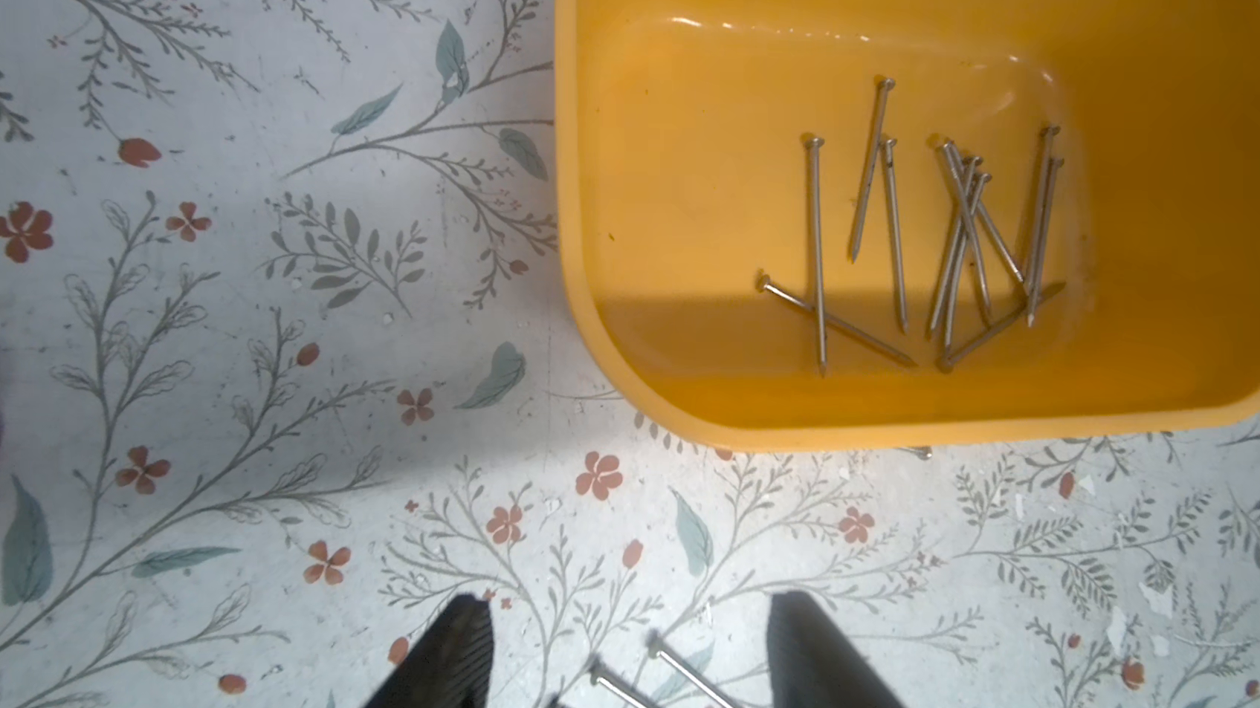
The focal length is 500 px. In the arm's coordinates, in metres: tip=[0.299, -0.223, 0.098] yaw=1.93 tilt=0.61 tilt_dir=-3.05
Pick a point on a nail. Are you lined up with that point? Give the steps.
Nail: at (884, 86)
Going straight down, the gripper lands at: (579, 515)
Offset right in the picture ≈ 0.125 m
Offset up in the picture ≈ 0.159 m
Picture right, in the arm's axes = (cos(yaw), sin(yaw)) = (cos(1.93), sin(1.93)) = (-0.352, 0.936)
Picture up, in the arm's axes = (-sin(yaw), cos(yaw)) = (-0.936, -0.352)
Move = offset right · picture right + offset up · picture up = 0.125 · (-0.352, 0.936) + 0.159 · (-0.936, -0.352) = (-0.193, 0.061) m
Goal = tip + move = (0.299, -0.223) + (-0.193, 0.061) = (0.106, -0.162) m
Length of the move = √((-0.193)² + 0.061²) = 0.202 m
Lined up (within 0.02 m)? 0.202 ≥ 0.02, so no
